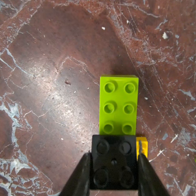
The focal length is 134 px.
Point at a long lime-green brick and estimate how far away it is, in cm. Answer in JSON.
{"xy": [118, 105], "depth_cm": 11.1}
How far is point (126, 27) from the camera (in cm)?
14.0
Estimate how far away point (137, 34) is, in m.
0.14
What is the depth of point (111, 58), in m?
0.14
